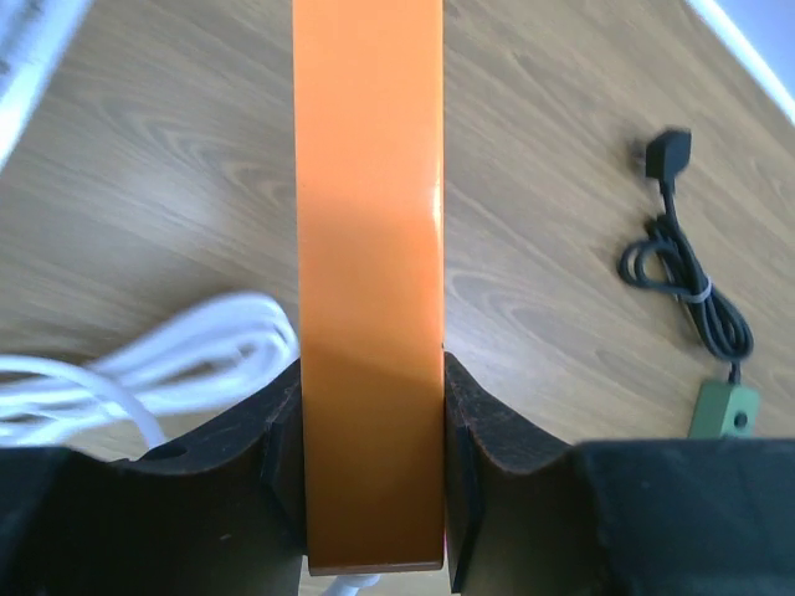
<question>To check whether a tray fits between them, you run a ruler from the strip toward the small teal block at (727, 409). Which way in the picture does it point, left or right?</question>
<answer>right</answer>
<question>Is it untrue that the small teal block at (727, 409) is not right of the strip?</question>
<answer>yes</answer>
<question>Turn the image upside down: which of the strip or the small teal block at (727, 409) would now appear higher?</question>
<answer>the small teal block</answer>
<question>If the camera's far clipping plane were pulled steadily inward, which of the small teal block at (727, 409) or the strip would get clipped first?</question>
<answer>the small teal block</answer>
<question>If an editor dragged the two together until they overlapped, respecting occlusion by depth, which of the small teal block at (727, 409) or the strip would stay fully visible?</question>
<answer>the strip</answer>
